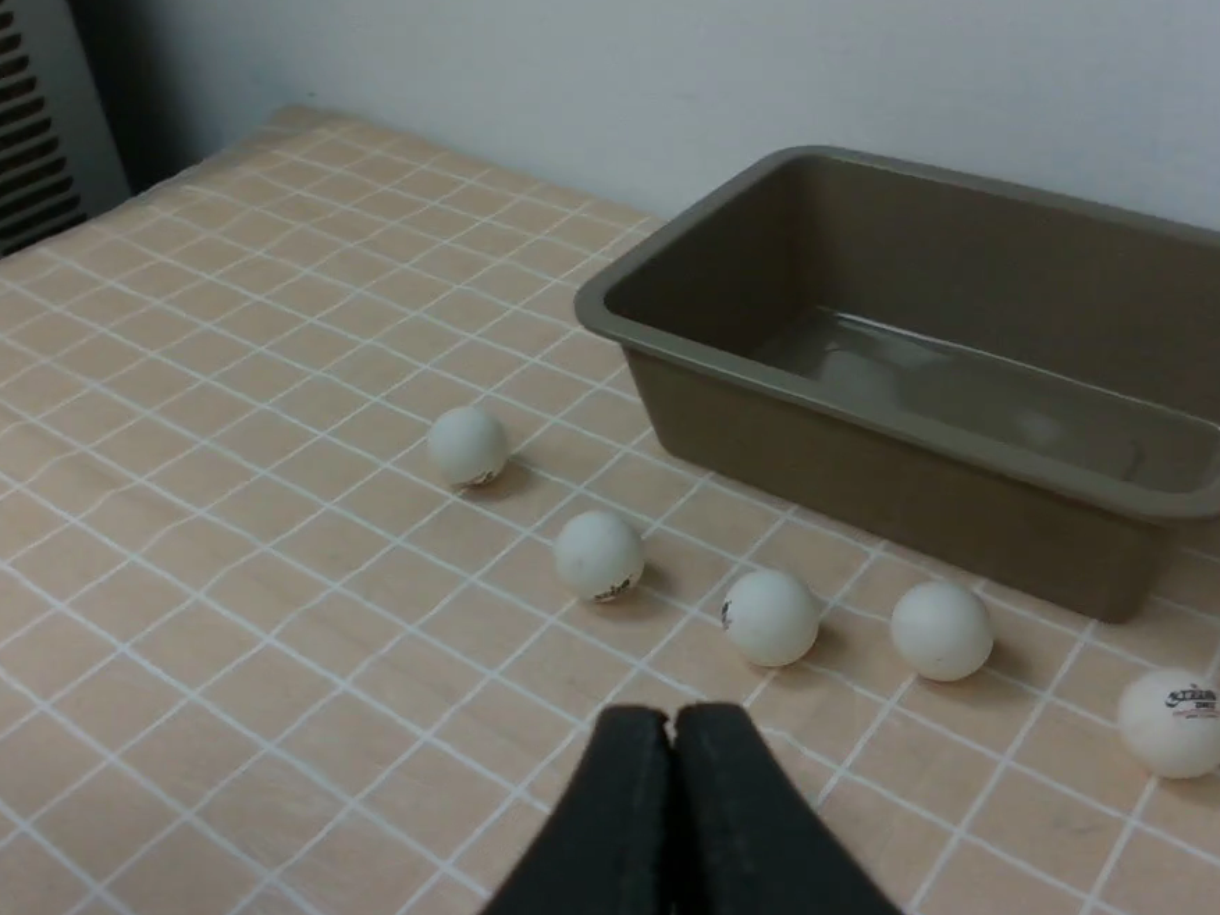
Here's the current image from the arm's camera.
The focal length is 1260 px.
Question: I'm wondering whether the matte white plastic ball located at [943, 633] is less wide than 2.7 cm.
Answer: No.

